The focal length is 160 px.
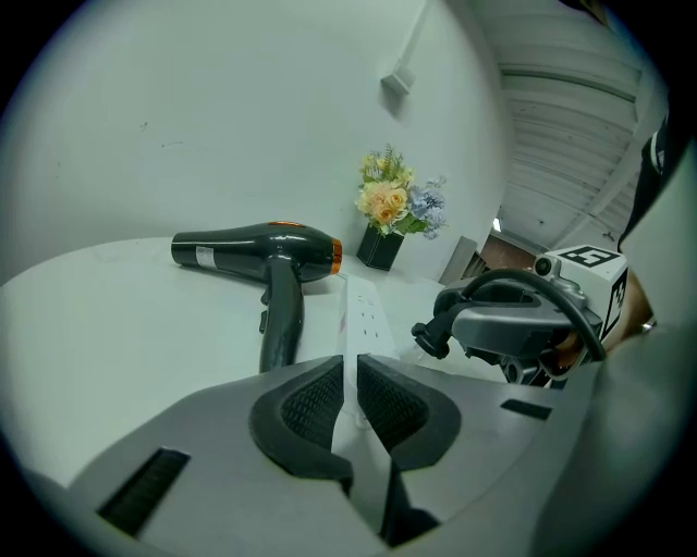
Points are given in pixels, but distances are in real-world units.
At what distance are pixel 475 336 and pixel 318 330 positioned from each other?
0.523 feet

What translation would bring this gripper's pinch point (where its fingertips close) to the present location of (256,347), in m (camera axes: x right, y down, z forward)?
(-0.096, 0.014, 0.029)

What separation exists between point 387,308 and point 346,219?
322mm

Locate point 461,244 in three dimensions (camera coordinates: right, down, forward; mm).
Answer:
(855, -252, 1094)

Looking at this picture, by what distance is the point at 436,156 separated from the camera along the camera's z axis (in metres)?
0.57

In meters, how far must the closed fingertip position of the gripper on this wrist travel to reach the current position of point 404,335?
0.16

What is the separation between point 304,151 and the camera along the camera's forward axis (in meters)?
0.34

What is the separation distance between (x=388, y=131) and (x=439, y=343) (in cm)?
59.7

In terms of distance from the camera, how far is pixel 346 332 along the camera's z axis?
0.16 m

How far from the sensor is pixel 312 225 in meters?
0.45

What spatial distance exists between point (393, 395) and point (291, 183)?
44.4 centimetres

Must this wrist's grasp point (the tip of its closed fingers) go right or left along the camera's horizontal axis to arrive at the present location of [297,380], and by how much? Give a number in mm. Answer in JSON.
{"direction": "left", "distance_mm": 32}

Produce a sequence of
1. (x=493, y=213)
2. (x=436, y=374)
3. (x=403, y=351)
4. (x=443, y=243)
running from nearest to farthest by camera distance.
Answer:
(x=436, y=374) → (x=403, y=351) → (x=443, y=243) → (x=493, y=213)

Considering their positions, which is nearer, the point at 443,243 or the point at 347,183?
the point at 347,183

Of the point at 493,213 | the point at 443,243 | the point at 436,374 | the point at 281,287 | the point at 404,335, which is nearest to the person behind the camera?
the point at 436,374

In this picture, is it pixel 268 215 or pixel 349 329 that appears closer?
pixel 349 329

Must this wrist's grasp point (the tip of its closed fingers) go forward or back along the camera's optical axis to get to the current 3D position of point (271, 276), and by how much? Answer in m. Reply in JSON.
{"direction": "forward", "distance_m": 0.062}

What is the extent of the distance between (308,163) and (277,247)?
11.77 inches

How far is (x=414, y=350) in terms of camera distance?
0.21 m

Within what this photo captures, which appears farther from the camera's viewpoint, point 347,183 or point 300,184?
point 347,183

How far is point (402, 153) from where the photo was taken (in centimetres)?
48.2

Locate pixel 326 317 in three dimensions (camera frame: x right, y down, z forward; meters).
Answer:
(-0.030, 0.054, 0.218)

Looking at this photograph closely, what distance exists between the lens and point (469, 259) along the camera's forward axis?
3.481 feet

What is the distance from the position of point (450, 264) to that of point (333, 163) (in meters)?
1.15

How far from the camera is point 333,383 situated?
9.0 centimetres

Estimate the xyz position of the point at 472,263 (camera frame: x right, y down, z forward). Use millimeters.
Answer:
(1049, -114, 1203)

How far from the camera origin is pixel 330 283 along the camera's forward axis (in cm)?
31.3
